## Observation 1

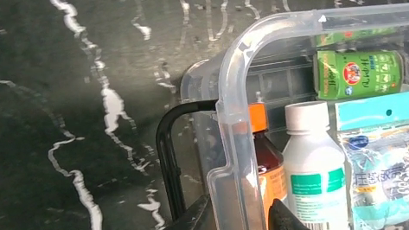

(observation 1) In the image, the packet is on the right.
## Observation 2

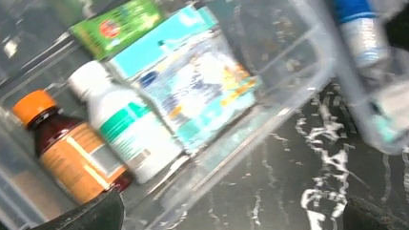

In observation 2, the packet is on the left.
